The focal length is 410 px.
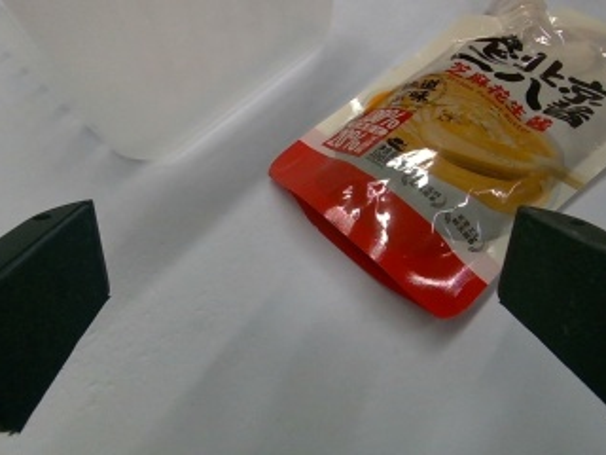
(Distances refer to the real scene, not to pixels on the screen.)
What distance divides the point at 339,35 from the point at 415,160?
109 millimetres

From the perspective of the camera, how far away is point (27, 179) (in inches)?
7.25

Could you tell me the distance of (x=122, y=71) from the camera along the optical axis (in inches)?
5.48

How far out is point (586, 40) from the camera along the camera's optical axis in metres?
0.19

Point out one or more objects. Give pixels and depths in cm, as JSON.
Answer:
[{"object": "spouted pouch", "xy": [459, 162], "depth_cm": 15.1}]

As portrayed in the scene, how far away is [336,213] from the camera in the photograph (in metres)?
0.15

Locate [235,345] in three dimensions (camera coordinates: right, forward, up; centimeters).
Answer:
(-2.3, 14.0, -4.1)

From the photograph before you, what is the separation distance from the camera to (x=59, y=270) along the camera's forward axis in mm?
73

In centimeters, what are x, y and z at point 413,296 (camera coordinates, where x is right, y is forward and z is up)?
(3.5, 13.3, -2.2)

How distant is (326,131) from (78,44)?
3.91 inches

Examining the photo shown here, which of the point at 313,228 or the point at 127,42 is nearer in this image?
the point at 127,42

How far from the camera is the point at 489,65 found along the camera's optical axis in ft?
0.60

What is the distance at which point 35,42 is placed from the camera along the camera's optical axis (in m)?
0.12

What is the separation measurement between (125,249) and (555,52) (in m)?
0.20

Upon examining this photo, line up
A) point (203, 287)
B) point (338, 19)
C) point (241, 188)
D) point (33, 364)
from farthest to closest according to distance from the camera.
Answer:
point (338, 19) > point (241, 188) > point (203, 287) > point (33, 364)

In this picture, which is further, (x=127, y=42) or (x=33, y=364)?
(x=127, y=42)

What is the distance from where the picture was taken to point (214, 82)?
0.17 meters

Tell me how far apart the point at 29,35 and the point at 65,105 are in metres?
0.10
